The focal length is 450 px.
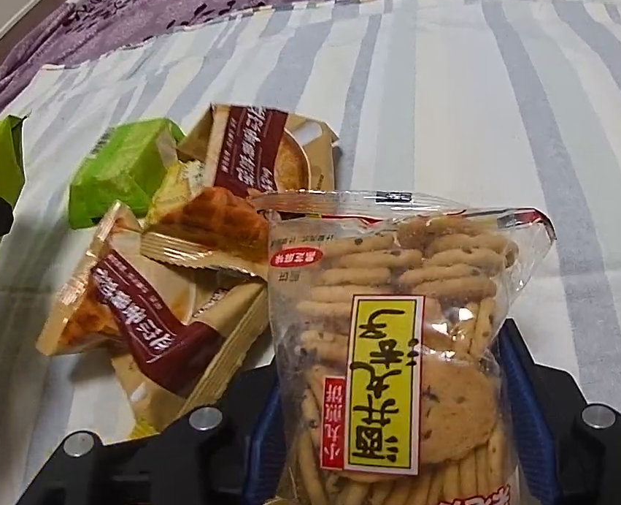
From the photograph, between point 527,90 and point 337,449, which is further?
point 527,90

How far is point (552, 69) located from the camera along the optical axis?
22.6cm

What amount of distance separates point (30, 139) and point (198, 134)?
339 millimetres

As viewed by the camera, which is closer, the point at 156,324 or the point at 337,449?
the point at 337,449

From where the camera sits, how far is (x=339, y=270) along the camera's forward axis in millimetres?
108

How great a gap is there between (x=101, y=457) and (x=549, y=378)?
0.093 metres

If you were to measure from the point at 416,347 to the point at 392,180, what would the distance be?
0.126 m

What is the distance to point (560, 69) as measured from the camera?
0.733ft

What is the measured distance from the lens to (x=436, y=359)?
0.089 m

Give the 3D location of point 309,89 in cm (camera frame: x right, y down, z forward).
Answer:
(-0.3, -10.4, 27.6)

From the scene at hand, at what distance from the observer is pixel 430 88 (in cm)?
24.3

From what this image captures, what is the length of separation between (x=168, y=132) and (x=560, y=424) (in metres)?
0.258

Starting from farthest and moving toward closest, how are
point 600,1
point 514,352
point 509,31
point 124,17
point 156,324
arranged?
point 124,17 > point 600,1 > point 509,31 > point 156,324 > point 514,352

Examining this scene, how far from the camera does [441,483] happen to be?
82 mm

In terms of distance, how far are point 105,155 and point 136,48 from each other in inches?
17.24

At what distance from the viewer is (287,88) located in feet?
0.934

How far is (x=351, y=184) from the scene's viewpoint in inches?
8.25

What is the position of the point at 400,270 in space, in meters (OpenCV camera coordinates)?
(0.021, 0.004, 0.105)

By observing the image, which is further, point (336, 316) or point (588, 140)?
point (588, 140)

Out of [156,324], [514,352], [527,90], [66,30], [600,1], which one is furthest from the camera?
[66,30]

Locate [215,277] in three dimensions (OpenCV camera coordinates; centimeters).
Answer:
(-3.8, 1.0, 17.5)

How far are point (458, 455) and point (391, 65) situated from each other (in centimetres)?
25.1

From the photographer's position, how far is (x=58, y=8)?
2.859 feet
